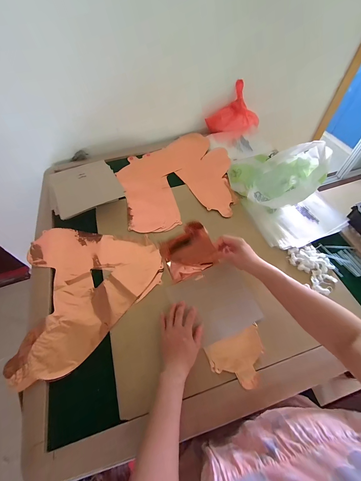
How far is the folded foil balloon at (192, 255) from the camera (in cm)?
49.7
